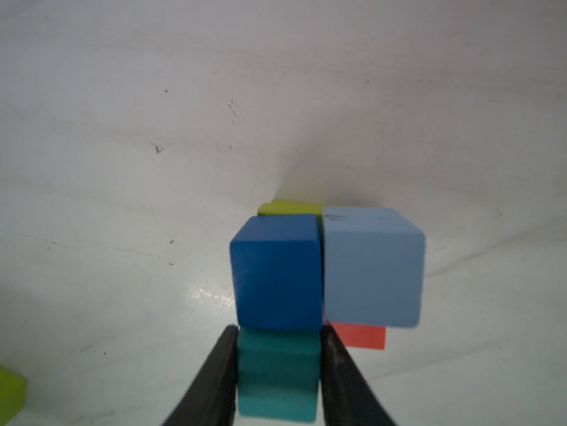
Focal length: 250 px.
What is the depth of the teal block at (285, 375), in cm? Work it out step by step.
Physical span ≈ 2.7 cm
Opposite edges: (237, 374), (319, 377)
Span in the image = sqrt((319 - 237)^2 + (377 - 374)^2) = 82 px
Depth = focal length * physical span / span in the image = 250 * 2.7 / 82 = 8.2 cm
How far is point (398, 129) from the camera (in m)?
0.123
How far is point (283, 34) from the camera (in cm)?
12.3
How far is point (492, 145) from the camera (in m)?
0.119
